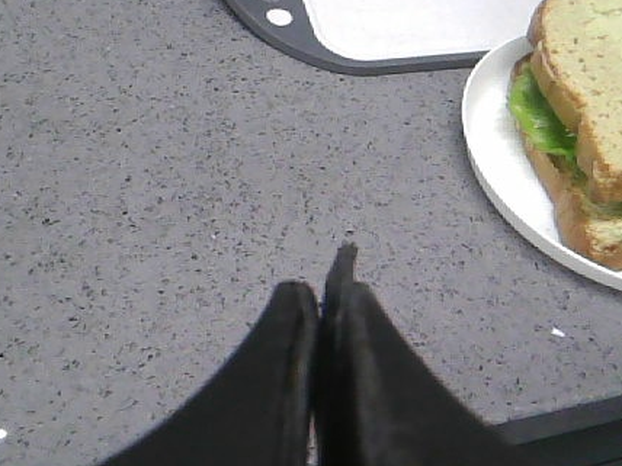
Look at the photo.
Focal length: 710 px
Prompt: What distance is the point at (407, 206) from the camera at? Use a full sentence.
Response: The image puts the point at (407, 206) at a depth of 34.9 cm.

Prompt: Let me know the depth of the point at (102, 392). Use a full sentence.
Response: The distance from the camera to the point at (102, 392) comes out to 28.3 cm.

Prompt: Quick one: depth of the point at (201, 127)? Use a full sentence.
Response: From the lens, the point at (201, 127) is about 36.6 cm away.

Prompt: From the camera, how far is the point at (212, 21)? Use a full sentence.
Response: Along the camera's viewing axis, the point at (212, 21) is 41.7 cm out.

Prompt: How far away does the point at (547, 67) sit from the point where this was shot? Use a full sentence.
Response: Looking through the camera, the point at (547, 67) is about 34.2 cm away.

Prompt: Where along the depth axis is the point at (587, 254), counting from the camera? Use a full sentence.
Response: Looking through the camera, the point at (587, 254) is about 31.9 cm away.

Prompt: does the point at (477, 354) exceed 22 cm in distance from the camera
Reply YES or NO.
Response: YES

